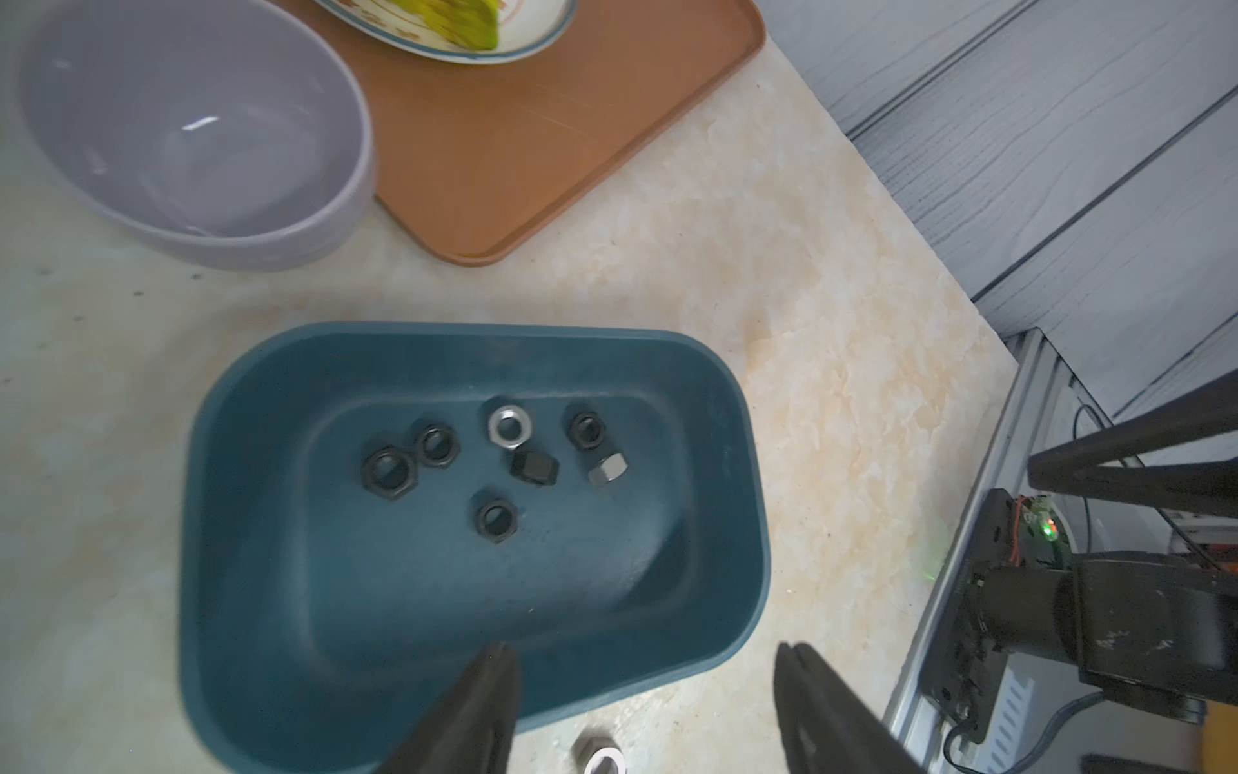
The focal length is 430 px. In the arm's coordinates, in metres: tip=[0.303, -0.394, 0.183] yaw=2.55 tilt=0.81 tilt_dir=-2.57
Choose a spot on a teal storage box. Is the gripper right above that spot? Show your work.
Teal storage box: pixel (469, 604)
Spot straight below the gripper: (521, 578)
Offset right in the picture ≈ -0.027 m
Offset up in the picture ≈ -0.011 m
Picture right, in the arm's axes = (cos(yaw), sin(yaw)) = (cos(2.55), sin(2.55)) = (-0.830, 0.558)
Picture up, in the arm's axes = (-sin(yaw), cos(yaw)) = (-0.558, -0.830)
Move = offset right * picture right + offset up * picture up = -0.027 * (-0.830, 0.558) + (-0.011) * (-0.558, -0.830) = (0.029, -0.006) m
Goal = tip + move = (0.303, -0.394) + (0.029, -0.006) = (0.332, -0.400) m
Length of the move = sqrt(0.029^2 + (-0.006)^2) = 0.030 m
Lined up (within 0.02 m)? 0.030 >= 0.02, so no
